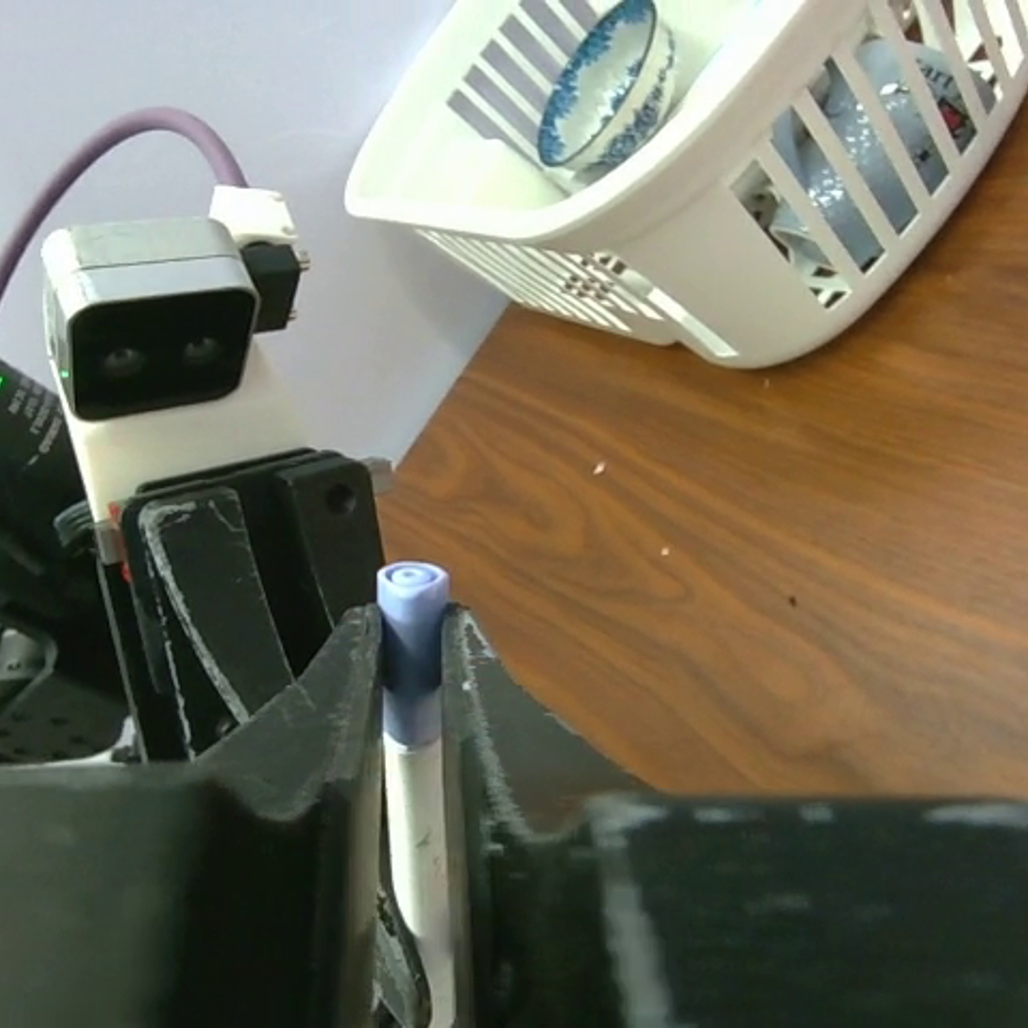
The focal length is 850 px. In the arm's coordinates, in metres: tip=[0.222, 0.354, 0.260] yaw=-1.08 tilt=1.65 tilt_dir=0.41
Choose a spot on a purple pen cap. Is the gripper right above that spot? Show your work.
Purple pen cap: pixel (410, 622)
Going straight down, the gripper lands at: (987, 958)
Offset right in the picture ≈ 0.006 m, after correcting for the viewing angle (in raw pixels, the point is left of the landing spot)
Offset up in the picture ≈ -0.004 m
Picture right, in the arm's axes = (cos(yaw), sin(yaw)) = (cos(-1.08), sin(-1.08)) = (0.471, -0.882)
Picture up, in the arm's axes = (-sin(yaw), cos(yaw)) = (0.882, 0.471)
Move = offset right * picture right + offset up * picture up = 0.006 * (0.471, -0.882) + (-0.004) * (0.882, 0.471) = (-0.001, -0.007) m
Goal = tip + move = (0.222, 0.354) + (-0.001, -0.007) = (0.221, 0.347) m
Length of the move = sqrt((-0.001)^2 + (-0.007)^2) = 0.007 m
Lined up (within 0.02 m)? 0.007 < 0.02, so yes
